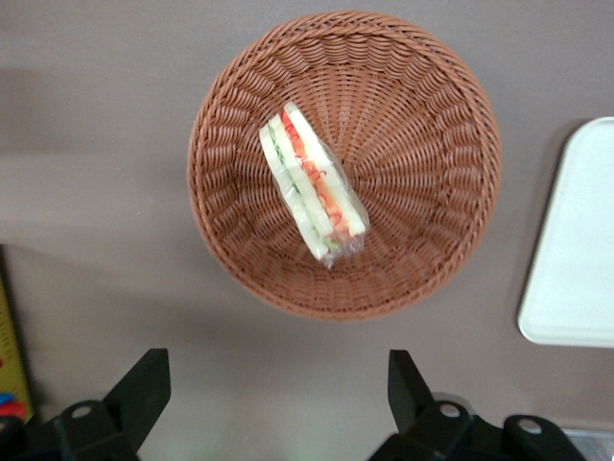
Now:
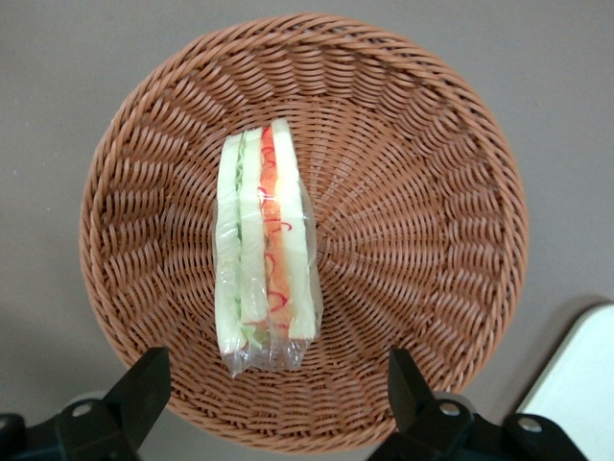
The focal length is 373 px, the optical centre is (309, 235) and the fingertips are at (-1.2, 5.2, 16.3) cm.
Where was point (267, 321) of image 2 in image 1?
[335, 232]
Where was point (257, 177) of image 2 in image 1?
[291, 149]
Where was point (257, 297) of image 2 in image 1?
[324, 221]
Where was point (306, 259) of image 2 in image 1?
[343, 188]
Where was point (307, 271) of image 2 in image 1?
[346, 194]
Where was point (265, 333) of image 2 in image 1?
[337, 239]
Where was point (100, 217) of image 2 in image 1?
[203, 193]
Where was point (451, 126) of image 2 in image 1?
[440, 80]
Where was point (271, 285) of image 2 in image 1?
[328, 211]
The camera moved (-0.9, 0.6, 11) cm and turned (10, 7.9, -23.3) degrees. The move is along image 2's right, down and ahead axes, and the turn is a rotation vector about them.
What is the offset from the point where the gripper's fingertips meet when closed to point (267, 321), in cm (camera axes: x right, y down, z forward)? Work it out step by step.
In image 1: (335, 232)
Lens distortion: small
Without the rotation = (335, 232) rotated by (-10, -7.9, 23.3) degrees = (271, 296)
Parallax in y = 296 − 321 = -25 px
Pixels from centre = 296 − 235 = 61 px
Depth = (focal length × move down − pixels from centre × move ahead) ÷ parallax = (373 × 0.6 − 61 × 11) ÷ (-25) = (223.8 − 671) ÷ (-25) = -447.2 ÷ (-25) = 17.9 cm
Right of the camera = (x − centre x) × depth ÷ focal length = (267 − 309) × 17.9 ÷ 373 = -2.0 cm
Down from the camera = (y − centre y) × depth ÷ focal length = (321 − 235) × 17.9 ÷ 373 = 4.1 cm
Offset = (right, down, depth) − fingertips = (-2.0, 4.1, 17.9) − (-1.2, 5.2, 16.3) = (-0.8, -1.1, 1.6) cm
Would the fingertips close on that exact spot? no
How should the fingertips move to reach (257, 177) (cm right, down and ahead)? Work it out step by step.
In image 1: (291, 149)
Lens distortion: small
Without the rotation = (291, 149) rotated by (-10, -7.9, 23.3) degrees = (263, 203)
Parallax in y = 203 − 177 = 26 px
Pixels from centre = 203 − 235 = -32 px
Depth = (focal length × move down − pixels from centre × move ahead) ÷ parallax = (373 × 0.6 − (-32) × 11) ÷ 26 = (223.8 − (-352)) ÷ 26 = 575.8 ÷ 26 = 22.1 cm
Right of the camera = (x − centre x) × depth ÷ focal length = (257 − 309) × 22.1 ÷ 373 = -3.1 cm
Down from the camera = (y − centre y) × depth ÷ focal length = (177 − 235) × 22.1 ÷ 373 = -3.4 cm
Offset = (right, down, depth) − fingertips = (-3.1, -3.4, 22.1) − (-1.2, 5.2, 16.3) = (-1.9, -8.6, 5.8) cm
Would the fingertips close on that exact spot? no
